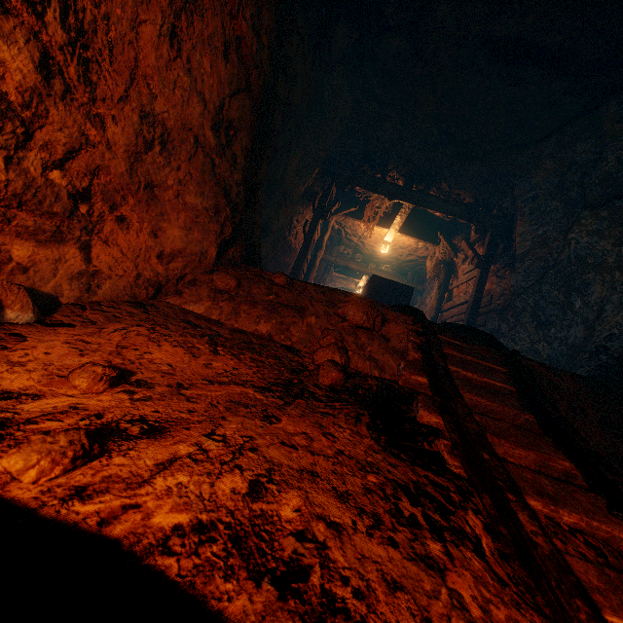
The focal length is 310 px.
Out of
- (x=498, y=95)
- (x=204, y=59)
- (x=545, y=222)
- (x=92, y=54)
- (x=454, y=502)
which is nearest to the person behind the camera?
(x=454, y=502)

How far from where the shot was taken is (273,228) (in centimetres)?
646

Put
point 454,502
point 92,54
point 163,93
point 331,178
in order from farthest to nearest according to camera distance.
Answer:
point 331,178 > point 163,93 > point 92,54 > point 454,502

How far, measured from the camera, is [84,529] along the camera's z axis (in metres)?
0.65

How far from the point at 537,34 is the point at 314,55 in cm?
304

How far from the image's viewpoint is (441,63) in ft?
16.1

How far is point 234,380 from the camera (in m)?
1.57

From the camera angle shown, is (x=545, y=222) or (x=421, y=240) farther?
(x=421, y=240)

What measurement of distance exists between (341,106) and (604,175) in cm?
472

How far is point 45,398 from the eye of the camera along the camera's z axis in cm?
107

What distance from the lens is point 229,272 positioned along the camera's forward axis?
8.95ft

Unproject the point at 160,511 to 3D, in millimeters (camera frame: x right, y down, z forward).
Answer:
(-356, 471, 733)

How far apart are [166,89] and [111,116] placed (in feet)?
1.56

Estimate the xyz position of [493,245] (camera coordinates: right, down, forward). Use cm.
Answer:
(431, -156, 739)

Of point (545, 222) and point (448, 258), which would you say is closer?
point (545, 222)

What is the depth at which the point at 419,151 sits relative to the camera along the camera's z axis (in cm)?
708

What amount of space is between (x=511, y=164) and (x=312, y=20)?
4810 millimetres

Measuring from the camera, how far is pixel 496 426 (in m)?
1.78

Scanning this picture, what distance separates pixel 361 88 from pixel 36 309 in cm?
662

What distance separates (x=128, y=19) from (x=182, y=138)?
671 millimetres

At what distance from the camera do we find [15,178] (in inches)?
60.1

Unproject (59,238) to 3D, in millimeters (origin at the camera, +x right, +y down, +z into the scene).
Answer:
(-1452, -418, 1797)
